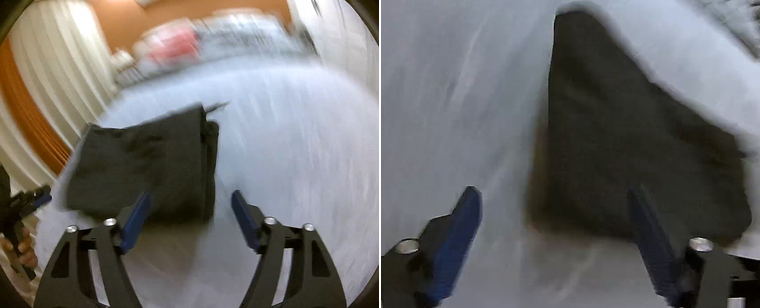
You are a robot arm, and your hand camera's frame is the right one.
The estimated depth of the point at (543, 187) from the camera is 25 centimeters.
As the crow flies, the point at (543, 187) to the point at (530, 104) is 10 centimeters.
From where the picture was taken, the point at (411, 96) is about 22 centimeters away.
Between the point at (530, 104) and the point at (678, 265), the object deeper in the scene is the point at (530, 104).
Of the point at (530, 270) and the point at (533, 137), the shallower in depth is the point at (530, 270).
